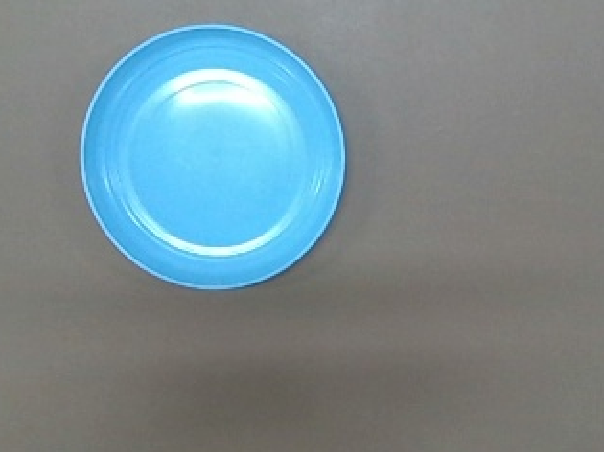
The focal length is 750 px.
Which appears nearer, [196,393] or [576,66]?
[576,66]

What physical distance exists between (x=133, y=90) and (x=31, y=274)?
168 mm

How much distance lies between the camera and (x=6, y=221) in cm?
58.1

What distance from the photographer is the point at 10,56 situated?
562 mm

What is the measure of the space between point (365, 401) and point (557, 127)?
262mm

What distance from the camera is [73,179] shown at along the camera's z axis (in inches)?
22.67

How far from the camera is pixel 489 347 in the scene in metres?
0.594

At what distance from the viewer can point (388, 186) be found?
57.6 cm

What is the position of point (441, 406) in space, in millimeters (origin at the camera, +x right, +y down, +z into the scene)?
(112, 145, 601)

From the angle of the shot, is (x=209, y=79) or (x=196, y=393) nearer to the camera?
(x=209, y=79)

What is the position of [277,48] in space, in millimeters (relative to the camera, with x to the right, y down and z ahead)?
(-18, -129, 536)

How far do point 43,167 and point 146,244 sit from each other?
10.2 centimetres

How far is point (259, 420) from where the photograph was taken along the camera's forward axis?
604mm

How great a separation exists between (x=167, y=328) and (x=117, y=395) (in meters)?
0.070

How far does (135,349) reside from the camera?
595mm

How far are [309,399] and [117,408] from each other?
15.5 cm

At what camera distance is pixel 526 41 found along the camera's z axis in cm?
56.0

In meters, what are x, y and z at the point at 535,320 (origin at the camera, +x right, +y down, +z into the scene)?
(0.185, 0.075, 0.591)

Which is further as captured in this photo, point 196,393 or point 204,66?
point 196,393

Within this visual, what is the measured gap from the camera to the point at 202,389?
1.969 ft

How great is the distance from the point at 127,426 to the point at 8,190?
0.694 feet
